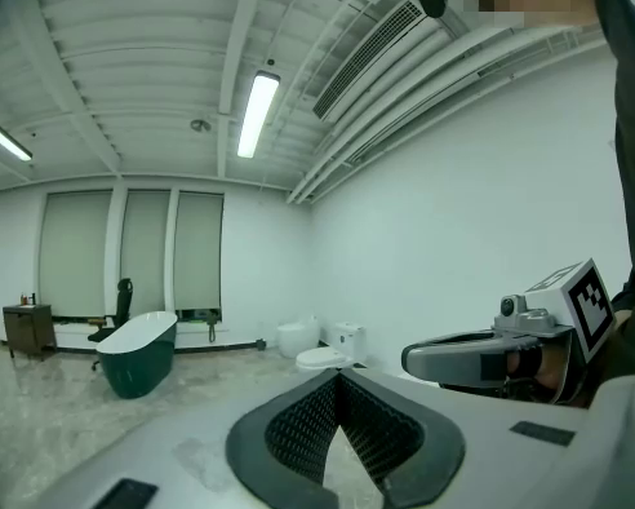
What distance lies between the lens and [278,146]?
254.1 centimetres

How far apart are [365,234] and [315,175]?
1277 mm

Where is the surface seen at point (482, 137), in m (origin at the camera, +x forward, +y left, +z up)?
(1.081, -1.212, 0.925)

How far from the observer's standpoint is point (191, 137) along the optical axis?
7.072 ft

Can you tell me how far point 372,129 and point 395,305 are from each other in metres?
1.75

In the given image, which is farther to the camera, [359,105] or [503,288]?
[359,105]

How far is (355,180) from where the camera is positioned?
2.49 metres

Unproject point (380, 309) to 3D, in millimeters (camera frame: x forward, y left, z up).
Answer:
(1968, -671, -587)

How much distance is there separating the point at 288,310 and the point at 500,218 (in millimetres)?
3153

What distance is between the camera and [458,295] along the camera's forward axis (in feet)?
4.05

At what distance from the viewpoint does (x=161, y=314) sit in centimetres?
230.6

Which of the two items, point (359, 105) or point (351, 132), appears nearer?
point (359, 105)

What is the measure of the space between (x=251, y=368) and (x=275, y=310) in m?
1.14

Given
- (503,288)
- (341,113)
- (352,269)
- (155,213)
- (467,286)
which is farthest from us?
(155,213)

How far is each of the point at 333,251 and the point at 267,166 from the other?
172.1 centimetres

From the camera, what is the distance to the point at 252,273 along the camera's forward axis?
3179 mm

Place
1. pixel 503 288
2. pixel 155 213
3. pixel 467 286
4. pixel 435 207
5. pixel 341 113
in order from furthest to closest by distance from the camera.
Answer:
pixel 155 213
pixel 341 113
pixel 435 207
pixel 467 286
pixel 503 288

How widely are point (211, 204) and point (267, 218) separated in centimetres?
101.9

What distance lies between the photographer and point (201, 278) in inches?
117.03

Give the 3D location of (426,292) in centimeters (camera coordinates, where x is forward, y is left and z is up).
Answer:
(149.6, -93.2, -31.6)

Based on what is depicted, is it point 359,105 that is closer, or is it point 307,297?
point 359,105

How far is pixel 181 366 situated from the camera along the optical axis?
2.11 m

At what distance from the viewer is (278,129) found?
2.21 meters
